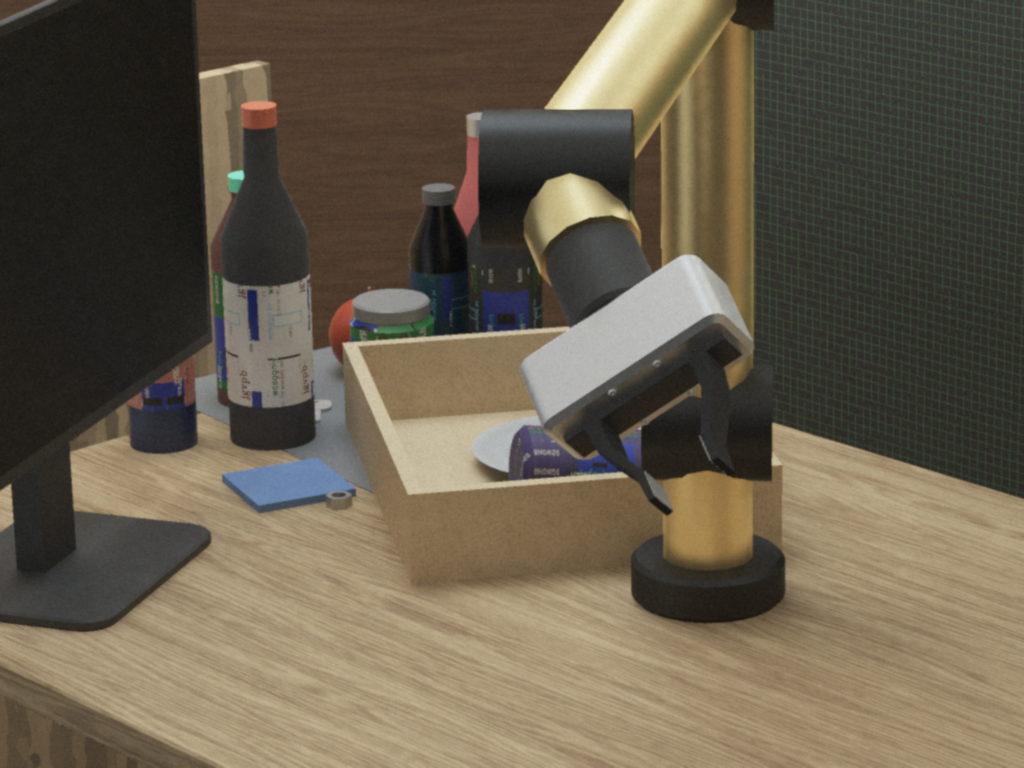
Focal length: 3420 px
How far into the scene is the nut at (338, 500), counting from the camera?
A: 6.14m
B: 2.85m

B

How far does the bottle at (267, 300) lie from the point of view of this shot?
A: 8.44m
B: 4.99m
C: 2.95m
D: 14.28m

C

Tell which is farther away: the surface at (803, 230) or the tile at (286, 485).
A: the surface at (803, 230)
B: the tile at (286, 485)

A

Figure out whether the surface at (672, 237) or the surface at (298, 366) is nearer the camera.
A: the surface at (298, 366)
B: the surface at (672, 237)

B

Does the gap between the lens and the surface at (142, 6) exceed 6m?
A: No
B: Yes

A

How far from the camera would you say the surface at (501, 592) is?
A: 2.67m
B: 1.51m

A

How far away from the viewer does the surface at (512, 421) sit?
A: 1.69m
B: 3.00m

B

